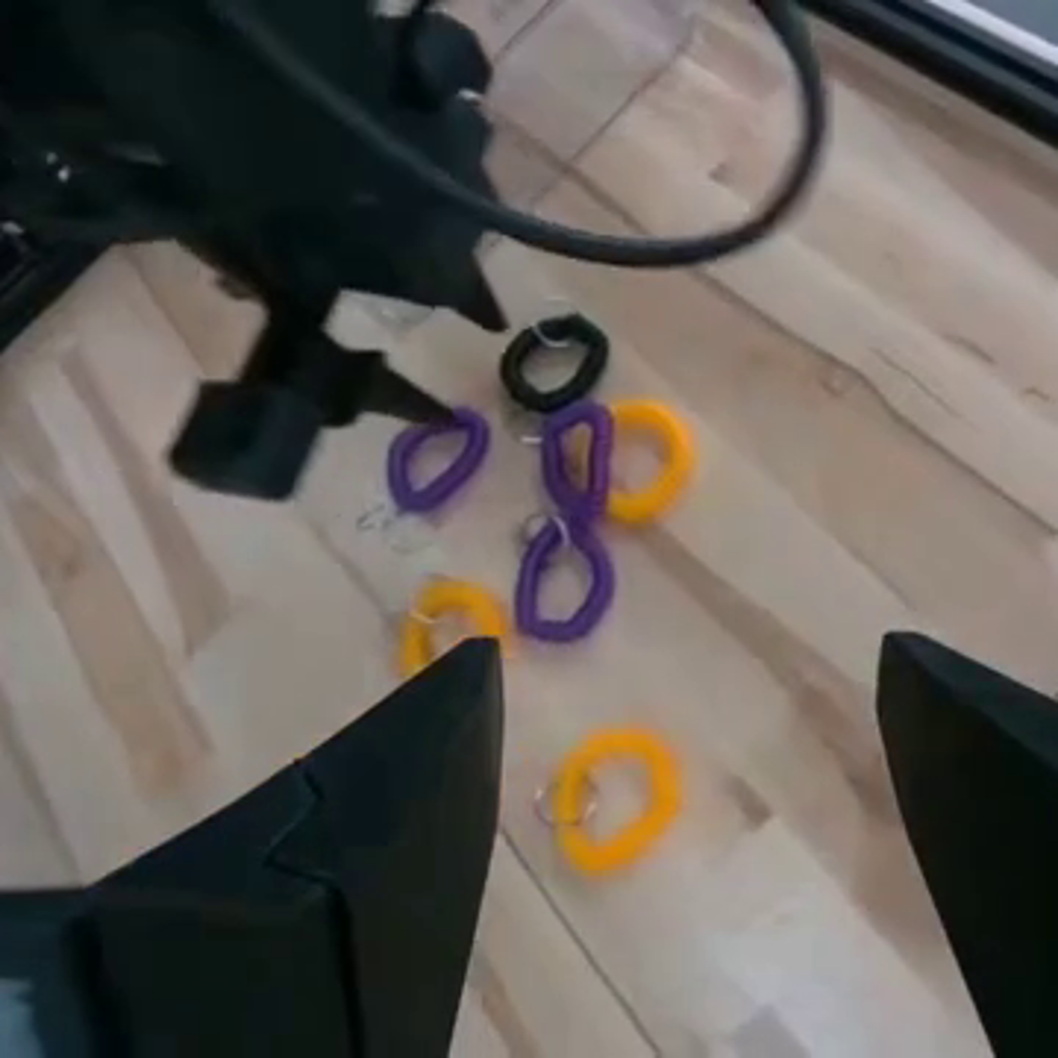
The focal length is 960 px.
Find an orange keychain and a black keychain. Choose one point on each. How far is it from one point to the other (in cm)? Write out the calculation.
Orange keychain: pixel (618, 745), depth ≈ 37.4 cm
Black keychain: pixel (568, 333), depth ≈ 44.5 cm
Offset in the image plane ≈ 17.6 cm
Depth offset = 44.5 - 37.4 = 7.1 cm
Total distance = √(offset in the image plane² + depth offset²) = √(17.6² + 7.1²) = 19.0 cm
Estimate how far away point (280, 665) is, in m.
0.443
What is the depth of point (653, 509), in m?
0.402
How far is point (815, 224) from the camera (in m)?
0.426
